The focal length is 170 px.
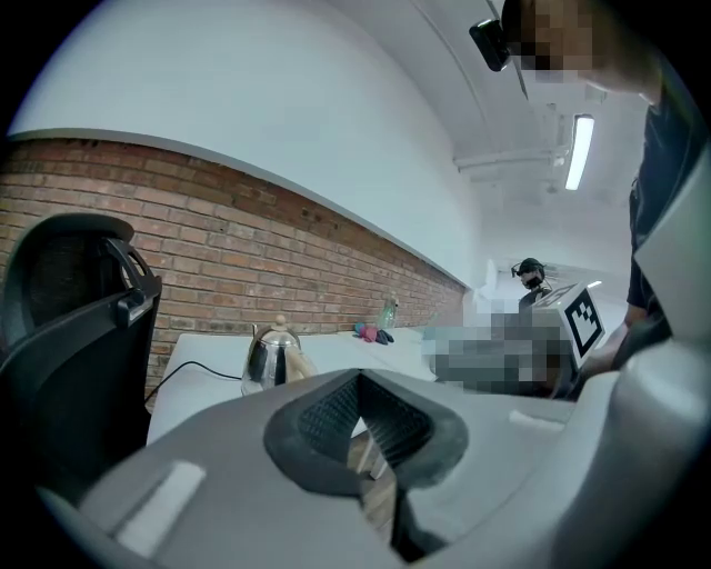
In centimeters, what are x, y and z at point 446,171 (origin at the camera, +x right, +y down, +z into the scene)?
(99.3, -129.6, 158.7)

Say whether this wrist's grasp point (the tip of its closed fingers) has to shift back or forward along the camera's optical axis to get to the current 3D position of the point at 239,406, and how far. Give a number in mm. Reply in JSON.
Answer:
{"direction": "back", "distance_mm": 55}

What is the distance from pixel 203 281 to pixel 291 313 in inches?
17.03

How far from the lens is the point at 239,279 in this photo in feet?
2.082

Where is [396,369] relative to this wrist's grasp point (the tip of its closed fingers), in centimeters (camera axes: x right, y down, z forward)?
(15.6, 33.0, 58.5)

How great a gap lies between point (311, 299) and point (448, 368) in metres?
0.832

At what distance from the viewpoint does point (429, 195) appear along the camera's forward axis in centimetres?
135.3

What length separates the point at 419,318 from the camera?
5.953 ft

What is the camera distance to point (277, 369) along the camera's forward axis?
31.6cm

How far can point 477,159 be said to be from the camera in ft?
5.174

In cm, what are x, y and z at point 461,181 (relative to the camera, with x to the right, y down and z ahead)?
(147.3, -148.4, 197.7)

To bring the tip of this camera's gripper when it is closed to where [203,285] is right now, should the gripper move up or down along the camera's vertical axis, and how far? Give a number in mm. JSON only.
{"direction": "up", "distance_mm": 50}

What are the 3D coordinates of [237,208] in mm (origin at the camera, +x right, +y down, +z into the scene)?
(-517, -321, 581)

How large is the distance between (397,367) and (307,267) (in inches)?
26.16

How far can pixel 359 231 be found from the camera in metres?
1.048

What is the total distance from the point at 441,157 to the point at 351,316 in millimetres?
1924

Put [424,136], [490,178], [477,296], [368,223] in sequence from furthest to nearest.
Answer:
1. [477,296]
2. [490,178]
3. [424,136]
4. [368,223]

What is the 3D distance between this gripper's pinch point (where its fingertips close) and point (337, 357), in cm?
67.1

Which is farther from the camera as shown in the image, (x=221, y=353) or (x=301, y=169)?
(x=301, y=169)

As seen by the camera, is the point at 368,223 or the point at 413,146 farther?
the point at 413,146

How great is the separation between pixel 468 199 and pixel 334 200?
2.568 metres

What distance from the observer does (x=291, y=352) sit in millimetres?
318

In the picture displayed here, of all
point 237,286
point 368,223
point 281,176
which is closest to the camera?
point 281,176

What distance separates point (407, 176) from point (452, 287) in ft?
6.612

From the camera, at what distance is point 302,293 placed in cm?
85.0

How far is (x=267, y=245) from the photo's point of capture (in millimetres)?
697

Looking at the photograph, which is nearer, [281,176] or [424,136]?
[281,176]
